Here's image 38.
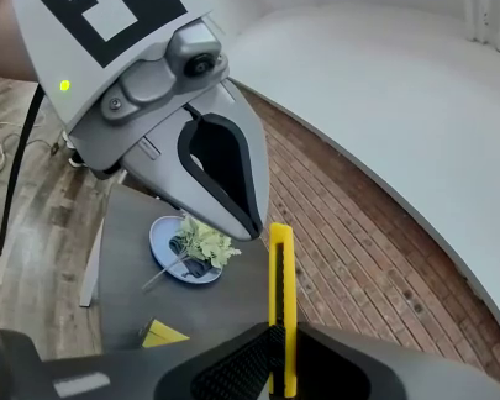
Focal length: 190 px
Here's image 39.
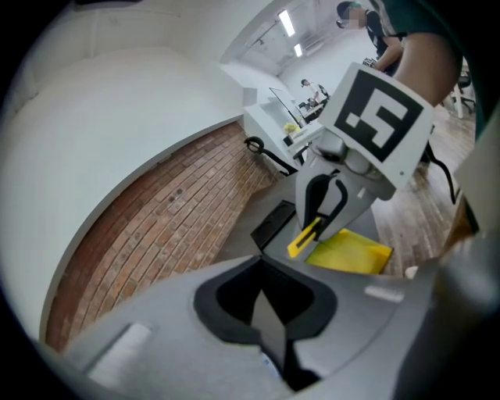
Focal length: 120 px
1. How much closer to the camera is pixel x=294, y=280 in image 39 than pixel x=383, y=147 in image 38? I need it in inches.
27.1 inches.
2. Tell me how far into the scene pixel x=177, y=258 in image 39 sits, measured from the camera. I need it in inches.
23.3 inches.
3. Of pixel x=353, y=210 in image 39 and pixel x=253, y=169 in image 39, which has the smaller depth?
Pixel x=353, y=210 in image 39.
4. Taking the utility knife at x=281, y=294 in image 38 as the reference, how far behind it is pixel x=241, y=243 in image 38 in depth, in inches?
32.6 inches.
